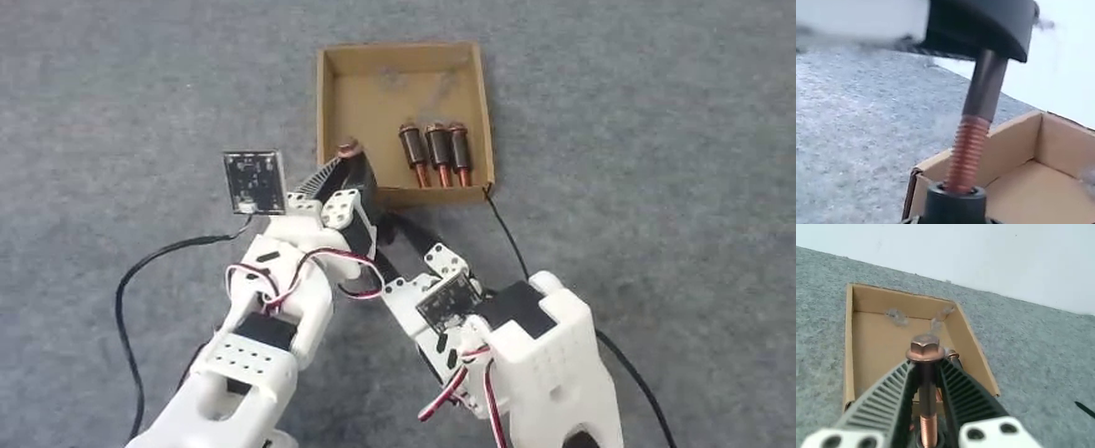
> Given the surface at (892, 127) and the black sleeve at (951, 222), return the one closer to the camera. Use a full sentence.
Weighing the surface at (892, 127) against the black sleeve at (951, 222) for camera distance, the nearer is the black sleeve at (951, 222).
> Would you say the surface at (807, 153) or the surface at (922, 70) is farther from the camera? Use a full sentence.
Comparing the surface at (807, 153) with the surface at (922, 70), the object at greater depth is the surface at (922, 70).
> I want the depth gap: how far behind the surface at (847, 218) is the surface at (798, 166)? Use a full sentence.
From the viewpoint, the surface at (798, 166) is farther than the surface at (847, 218) by approximately 3.9cm.
